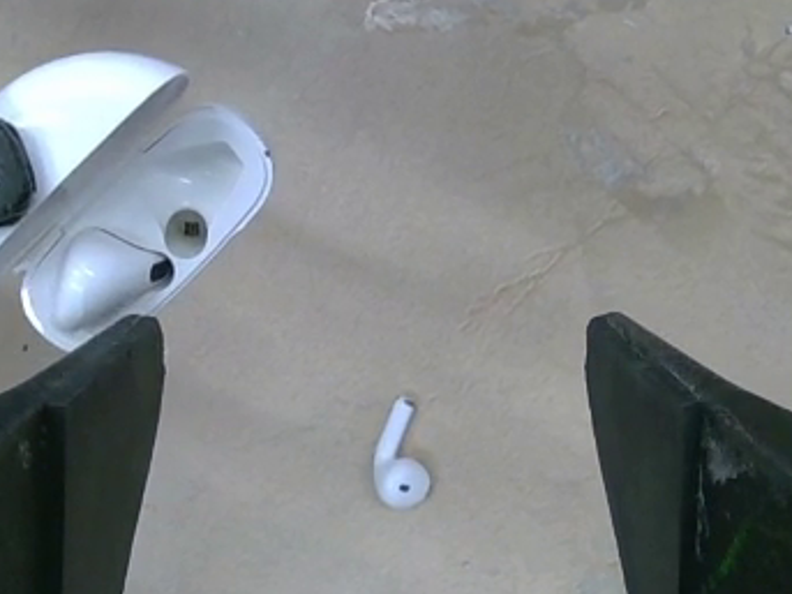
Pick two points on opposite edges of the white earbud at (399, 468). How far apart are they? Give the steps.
True span ≈ 2.7 cm
Edge pixels: (388, 417), (408, 507)
Span in the image = √((408 - 388)² + (507 - 417)²) = 92 px
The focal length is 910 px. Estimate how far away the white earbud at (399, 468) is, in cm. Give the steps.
Depth = focal length × true span / span in the image = 910 × 2.7 / 92 = 26.7 cm
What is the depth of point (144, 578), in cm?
28.8
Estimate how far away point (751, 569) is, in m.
0.08
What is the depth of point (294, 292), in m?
0.29
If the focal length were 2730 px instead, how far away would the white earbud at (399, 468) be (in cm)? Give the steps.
Depth = focal length × true span / span in the image = 2730 × 2.7 / 92 = 80.1 cm
